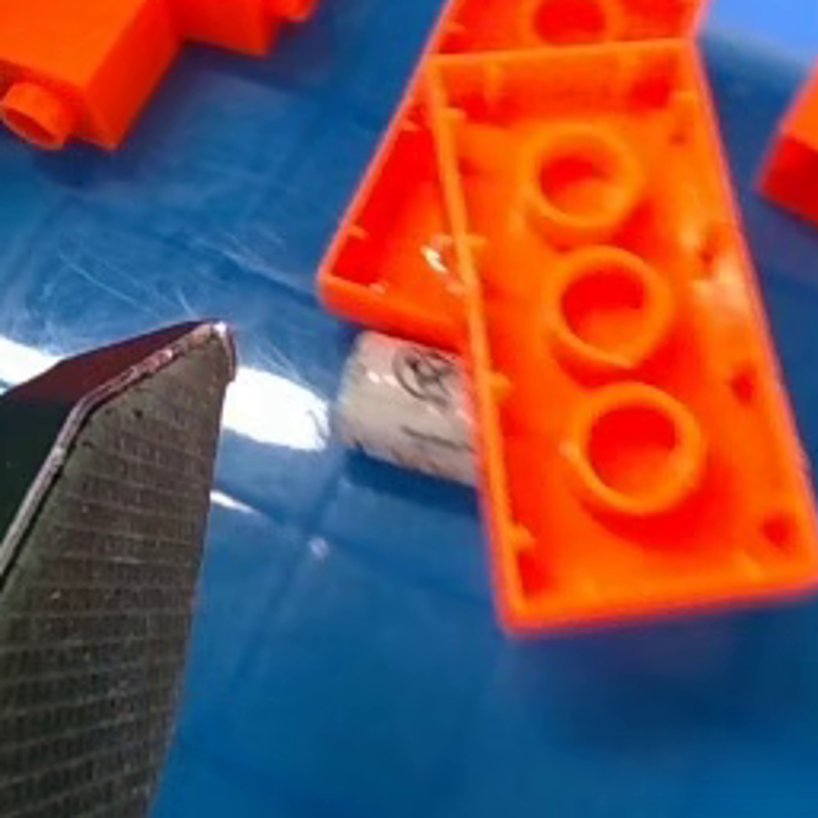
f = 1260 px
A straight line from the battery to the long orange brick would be 1 inch long.
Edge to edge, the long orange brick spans 1 inch.
